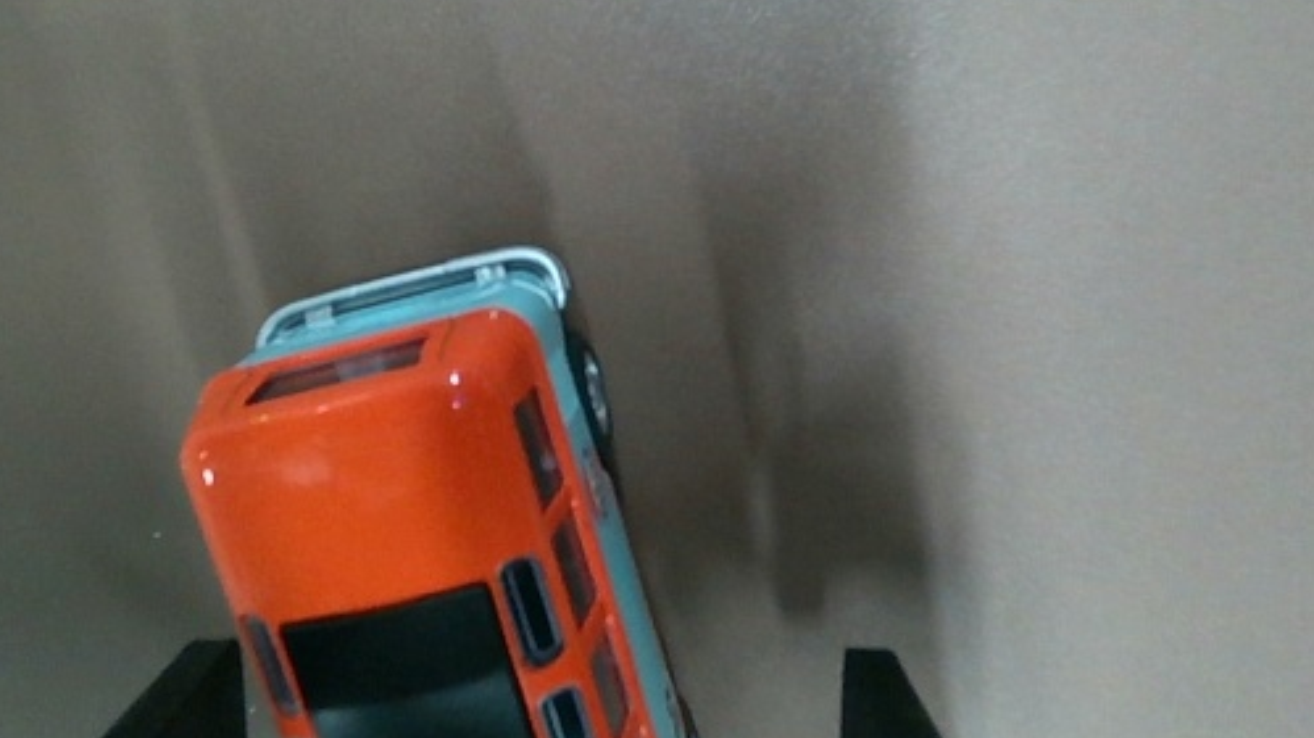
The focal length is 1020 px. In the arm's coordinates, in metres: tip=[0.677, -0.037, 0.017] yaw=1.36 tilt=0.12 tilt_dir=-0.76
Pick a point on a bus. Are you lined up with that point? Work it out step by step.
Bus: pixel (398, 475)
Where the gripper would land: (553, 673)
Error right in the picture ≈ -0.012 m
Error up in the picture ≈ 0.048 m
Picture right, in the arm's axes = (cos(yaw), sin(yaw)) = (cos(1.36), sin(1.36)) = (0.209, 0.978)
Picture up, in the arm's axes = (-sin(yaw), cos(yaw)) = (-0.978, 0.209)
Move = error right × picture right + error up × picture up = -0.012 × (0.209, 0.978) + 0.048 × (-0.978, 0.209) = (-0.049, -0.002) m
Target = tip + move = (0.677, -0.037) + (-0.049, -0.002) = (0.628, -0.039) m
Length of the move = √((-0.049)² + (-0.002)²) = 0.049 m
Lined up (within 0.02 m)? 0.049 ≥ 0.02, so no
